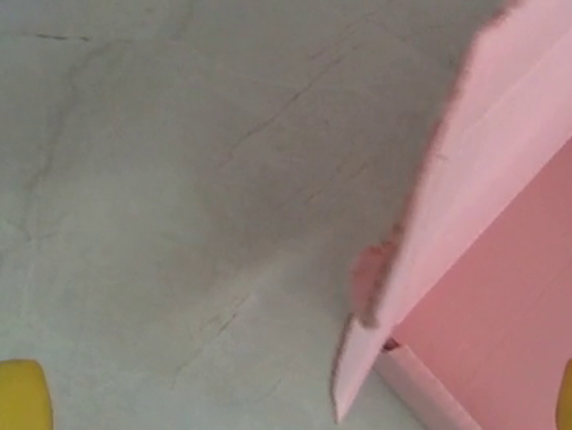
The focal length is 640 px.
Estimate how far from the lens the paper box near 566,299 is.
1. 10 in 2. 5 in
1. 10 in

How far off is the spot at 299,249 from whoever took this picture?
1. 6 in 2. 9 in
2. 9 in

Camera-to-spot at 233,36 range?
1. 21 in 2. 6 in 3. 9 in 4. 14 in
3. 9 in

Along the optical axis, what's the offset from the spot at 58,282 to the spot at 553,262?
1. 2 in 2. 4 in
1. 2 in

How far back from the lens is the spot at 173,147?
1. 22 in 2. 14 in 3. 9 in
3. 9 in

